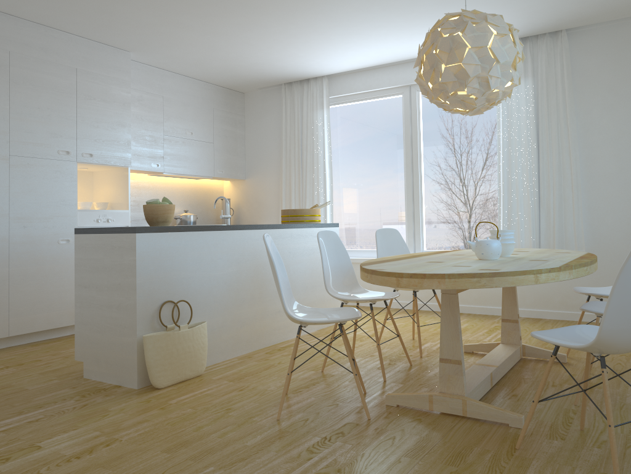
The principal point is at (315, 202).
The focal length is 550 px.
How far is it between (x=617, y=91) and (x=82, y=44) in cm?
489

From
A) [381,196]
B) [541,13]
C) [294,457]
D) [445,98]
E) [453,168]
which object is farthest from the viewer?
[381,196]

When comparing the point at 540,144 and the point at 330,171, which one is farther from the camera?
the point at 330,171

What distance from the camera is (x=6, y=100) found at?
14.4 ft

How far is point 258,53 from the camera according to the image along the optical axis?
18.3 feet

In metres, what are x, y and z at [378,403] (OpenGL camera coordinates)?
(0.33, -1.05, -2.84)

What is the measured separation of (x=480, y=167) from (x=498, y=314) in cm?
149

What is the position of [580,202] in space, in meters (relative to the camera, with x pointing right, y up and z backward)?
(2.43, 0.00, -5.00)

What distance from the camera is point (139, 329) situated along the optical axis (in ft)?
10.6

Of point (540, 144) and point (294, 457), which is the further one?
point (540, 144)

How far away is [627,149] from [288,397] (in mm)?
3801

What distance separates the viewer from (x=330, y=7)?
14.6 ft

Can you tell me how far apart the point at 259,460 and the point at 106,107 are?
3993mm

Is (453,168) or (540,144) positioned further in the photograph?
(453,168)

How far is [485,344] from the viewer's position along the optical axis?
385 centimetres

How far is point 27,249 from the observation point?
177 inches

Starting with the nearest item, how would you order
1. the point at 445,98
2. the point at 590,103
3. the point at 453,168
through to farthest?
the point at 445,98
the point at 590,103
the point at 453,168

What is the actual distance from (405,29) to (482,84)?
83.5 inches

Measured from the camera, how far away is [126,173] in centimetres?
543

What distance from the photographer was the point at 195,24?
4755 millimetres

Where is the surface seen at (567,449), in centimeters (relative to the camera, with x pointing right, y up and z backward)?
(103, -101, -223)

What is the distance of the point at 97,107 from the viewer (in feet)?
16.8

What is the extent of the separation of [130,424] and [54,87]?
328cm
